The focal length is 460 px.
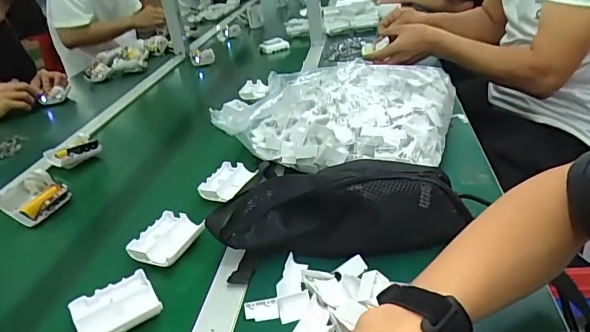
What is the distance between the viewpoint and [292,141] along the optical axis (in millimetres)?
662

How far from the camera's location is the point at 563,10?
78.2 centimetres

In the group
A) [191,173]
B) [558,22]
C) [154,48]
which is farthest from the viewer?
[154,48]

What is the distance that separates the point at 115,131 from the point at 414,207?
63.82 inches

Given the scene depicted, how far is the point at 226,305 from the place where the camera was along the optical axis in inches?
18.15

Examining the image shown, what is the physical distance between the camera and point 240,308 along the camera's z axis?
0.452 metres

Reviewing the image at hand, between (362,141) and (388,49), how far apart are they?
42.4 centimetres

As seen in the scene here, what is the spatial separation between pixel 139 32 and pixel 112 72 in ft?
1.909

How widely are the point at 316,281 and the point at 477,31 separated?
2.912 feet

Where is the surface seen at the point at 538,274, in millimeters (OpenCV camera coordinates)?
(186, 83, 349)

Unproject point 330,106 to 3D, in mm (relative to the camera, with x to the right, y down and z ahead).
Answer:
(54, -91, 695)

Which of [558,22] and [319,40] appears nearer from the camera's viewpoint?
[558,22]

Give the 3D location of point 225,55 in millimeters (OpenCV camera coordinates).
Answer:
(-262, -419, 1729)

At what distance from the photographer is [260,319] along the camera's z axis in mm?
444

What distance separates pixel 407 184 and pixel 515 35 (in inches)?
26.46

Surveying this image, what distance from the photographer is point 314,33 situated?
1.424 m

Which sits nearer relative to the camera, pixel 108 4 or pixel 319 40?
pixel 319 40

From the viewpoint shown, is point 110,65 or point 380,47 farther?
point 110,65

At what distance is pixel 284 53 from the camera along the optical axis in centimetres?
135.7

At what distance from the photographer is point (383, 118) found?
0.634 metres

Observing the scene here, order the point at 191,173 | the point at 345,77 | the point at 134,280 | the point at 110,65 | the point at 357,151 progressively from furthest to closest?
the point at 110,65 → the point at 191,173 → the point at 345,77 → the point at 357,151 → the point at 134,280

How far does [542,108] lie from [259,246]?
71.1cm

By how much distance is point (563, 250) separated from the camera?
35.1 centimetres
